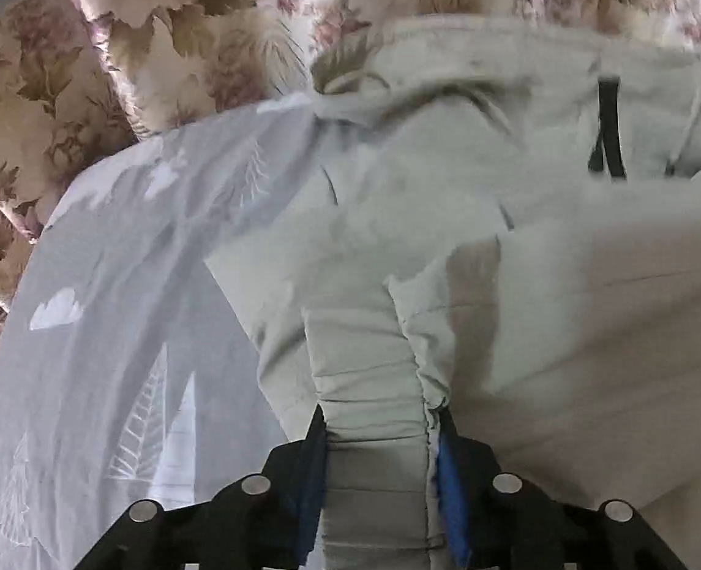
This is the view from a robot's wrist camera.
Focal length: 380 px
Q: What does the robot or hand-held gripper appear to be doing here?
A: It seems to be folding or arranging a piece of clothing on a bed.
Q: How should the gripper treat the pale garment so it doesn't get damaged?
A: Grip gently, avoid tugging hard
Q: The grey printed bedsheet at x=133, y=310 is less than 10 cm from camera, true? Answer yes or no.
A: No.
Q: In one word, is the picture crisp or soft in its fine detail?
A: Soft
Q: From the camera, how far is the point at x=480, y=538?
A: That's 5.6 cm.
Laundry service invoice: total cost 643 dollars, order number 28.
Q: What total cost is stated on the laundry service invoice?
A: 643 dollars
